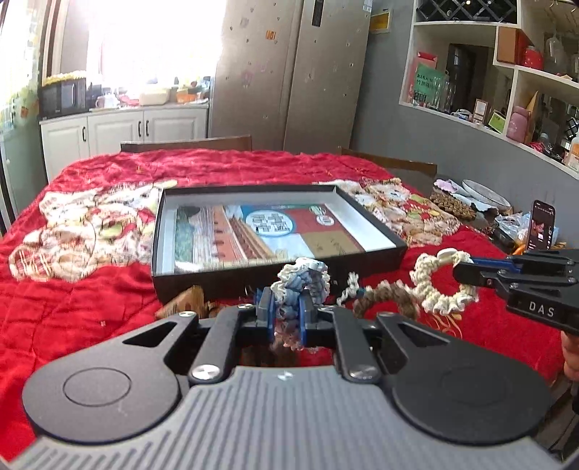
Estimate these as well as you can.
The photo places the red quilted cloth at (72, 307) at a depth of 217mm.
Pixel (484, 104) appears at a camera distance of 888mm.
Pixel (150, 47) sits 1633mm from the camera.
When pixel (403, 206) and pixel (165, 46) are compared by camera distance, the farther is pixel (165, 46).
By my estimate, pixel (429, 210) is 575mm from the camera.
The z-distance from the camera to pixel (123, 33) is 1479mm.
